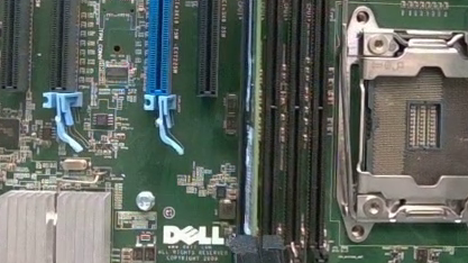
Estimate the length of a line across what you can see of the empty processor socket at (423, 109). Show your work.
Actual span ≈ 8.4 cm
Opposite edges: (423, 30), (423, 221)
Span in the image = 221 - 30 = 191 px
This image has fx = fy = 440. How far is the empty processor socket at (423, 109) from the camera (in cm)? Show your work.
Depth = focal length · actual span / span in the image = 440 · 8.4 / 191 = 19.4 cm
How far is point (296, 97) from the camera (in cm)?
19.5
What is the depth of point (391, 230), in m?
0.197
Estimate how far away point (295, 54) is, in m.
0.194
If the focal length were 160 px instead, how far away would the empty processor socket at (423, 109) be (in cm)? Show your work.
Depth = focal length · actual span / span in the image = 160 · 8.4 / 191 = 7.0 cm
